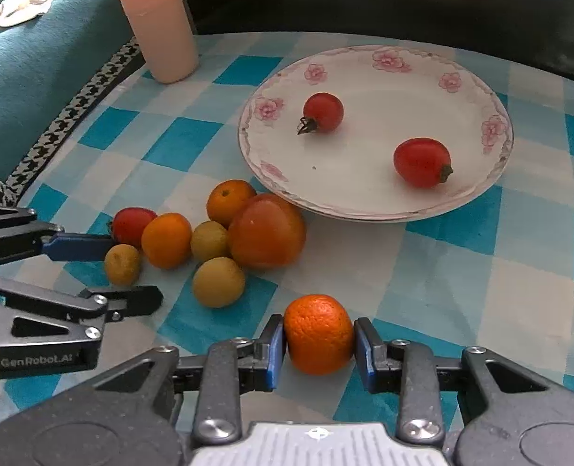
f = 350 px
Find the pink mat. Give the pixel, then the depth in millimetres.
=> I don't see the pink mat anywhere in the frame.
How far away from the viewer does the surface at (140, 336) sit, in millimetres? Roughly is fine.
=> 193 mm
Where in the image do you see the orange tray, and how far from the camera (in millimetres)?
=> I can't find the orange tray in this picture.
